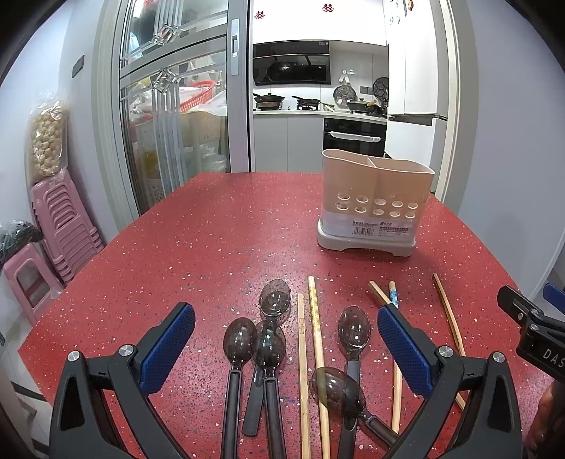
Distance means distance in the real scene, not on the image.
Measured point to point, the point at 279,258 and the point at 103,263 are 30.6 centimeters apart.
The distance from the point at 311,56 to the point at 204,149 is 201.0 centimeters.
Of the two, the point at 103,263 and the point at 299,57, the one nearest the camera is the point at 103,263.
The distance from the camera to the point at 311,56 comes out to 174.7 centimeters.
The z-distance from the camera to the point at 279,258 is 29.5 centimeters.
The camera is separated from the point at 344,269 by 27.5 centimeters.
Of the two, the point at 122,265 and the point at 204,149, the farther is the point at 204,149.
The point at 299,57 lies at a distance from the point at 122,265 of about 261.1 centimeters.
